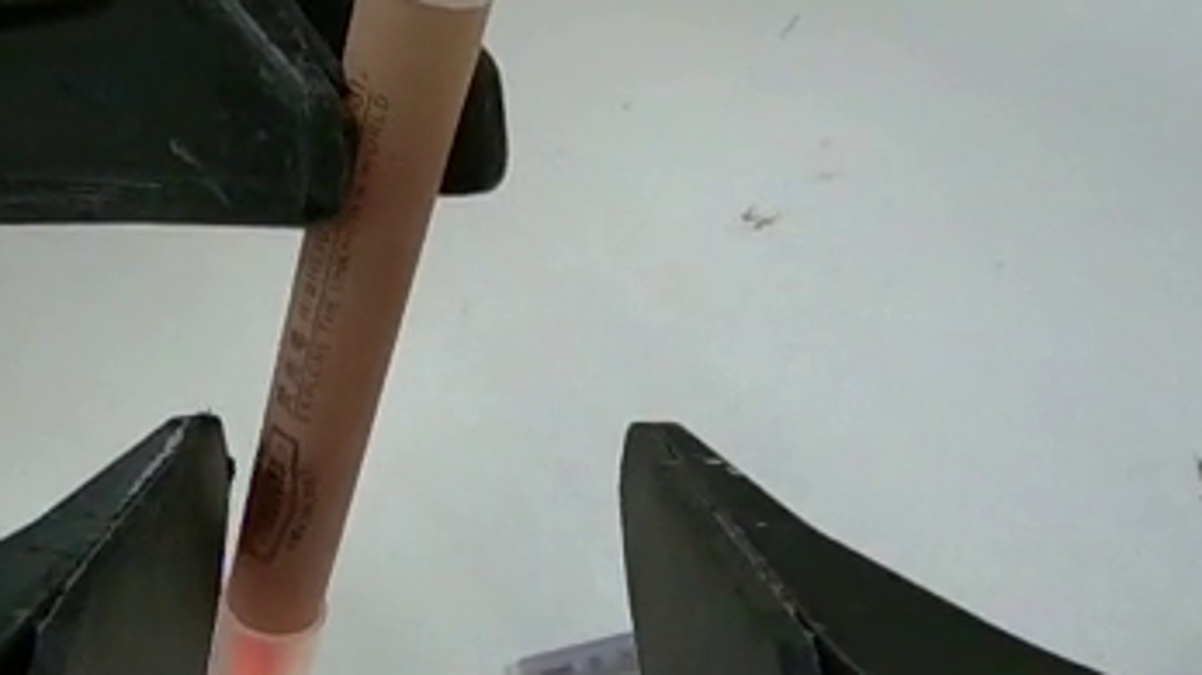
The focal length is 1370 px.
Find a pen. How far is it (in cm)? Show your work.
Position in the image: (348, 368)
Opposite edges: (274, 364), (382, 388)
Size in pixels = √((382 - 274)² + (388 - 364)²) = 111 px
Actual size ≈ 1.1 cm
Distance from the camera = focal length × actual size / size in pixels = 1370 × 1.1 / 111 = 13.6 cm
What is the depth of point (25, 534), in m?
0.11
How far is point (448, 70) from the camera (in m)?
0.12
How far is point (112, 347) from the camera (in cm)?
61.6
